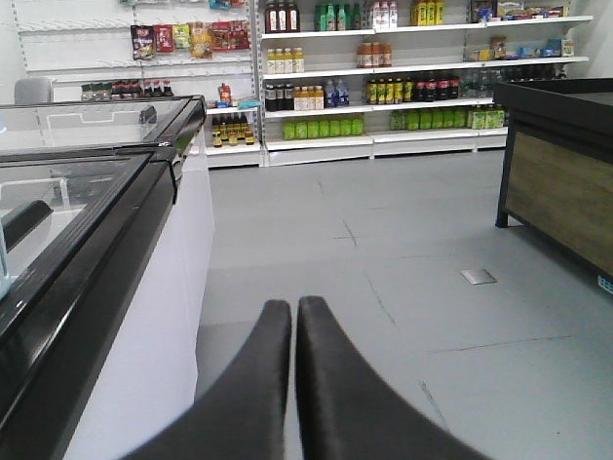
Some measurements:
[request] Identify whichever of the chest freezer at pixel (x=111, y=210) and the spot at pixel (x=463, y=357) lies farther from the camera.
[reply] The spot at pixel (x=463, y=357) is more distant.
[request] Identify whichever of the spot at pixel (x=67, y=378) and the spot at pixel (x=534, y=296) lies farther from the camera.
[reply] The spot at pixel (x=534, y=296) is more distant.
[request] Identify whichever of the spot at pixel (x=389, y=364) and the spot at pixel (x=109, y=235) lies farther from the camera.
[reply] The spot at pixel (x=389, y=364) is more distant.
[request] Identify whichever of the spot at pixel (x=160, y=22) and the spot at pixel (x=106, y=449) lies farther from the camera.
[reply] The spot at pixel (x=160, y=22) is more distant.
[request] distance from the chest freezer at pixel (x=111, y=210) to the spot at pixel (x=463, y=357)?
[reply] I get 1366 mm.
